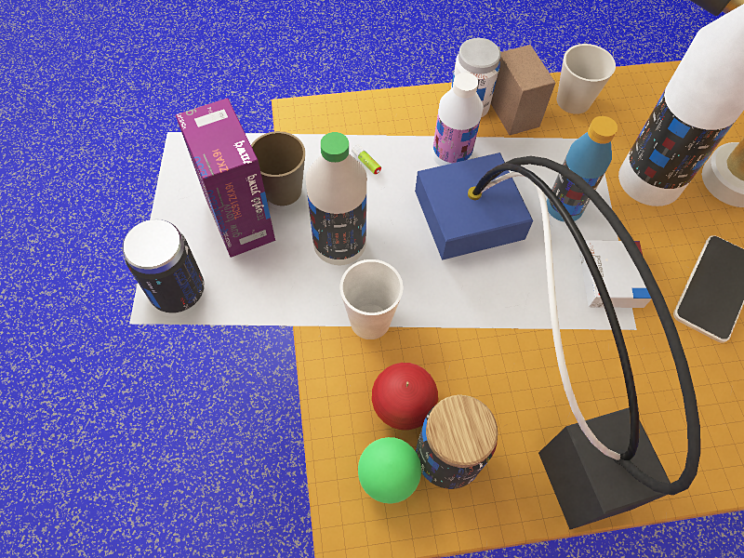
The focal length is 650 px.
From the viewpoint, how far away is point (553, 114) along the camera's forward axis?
96.0cm

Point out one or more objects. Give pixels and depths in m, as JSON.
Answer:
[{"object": "battery", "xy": [366, 159], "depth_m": 0.897}, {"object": "phone", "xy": [714, 290], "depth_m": 0.816}]

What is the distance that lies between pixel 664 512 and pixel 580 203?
0.377 metres

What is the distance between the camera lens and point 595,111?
964mm

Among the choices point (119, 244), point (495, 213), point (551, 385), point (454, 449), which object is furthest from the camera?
point (119, 244)

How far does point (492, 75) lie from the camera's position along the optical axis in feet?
2.875

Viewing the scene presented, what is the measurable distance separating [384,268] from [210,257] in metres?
0.245

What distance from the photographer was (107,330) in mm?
1548

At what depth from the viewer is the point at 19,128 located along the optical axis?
1833 mm

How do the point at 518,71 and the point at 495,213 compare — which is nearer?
the point at 495,213

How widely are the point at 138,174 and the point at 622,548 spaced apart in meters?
1.492

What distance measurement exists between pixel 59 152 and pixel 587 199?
1.517 metres

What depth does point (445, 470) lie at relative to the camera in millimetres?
628

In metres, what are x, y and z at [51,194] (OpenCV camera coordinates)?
(-0.855, -0.225, 1.729)

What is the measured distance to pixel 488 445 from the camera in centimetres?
61.5

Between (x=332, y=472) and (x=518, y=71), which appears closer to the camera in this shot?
(x=332, y=472)

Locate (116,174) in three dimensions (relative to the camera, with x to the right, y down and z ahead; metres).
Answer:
(-0.695, -0.285, 1.764)

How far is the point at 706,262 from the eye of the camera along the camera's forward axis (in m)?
0.835
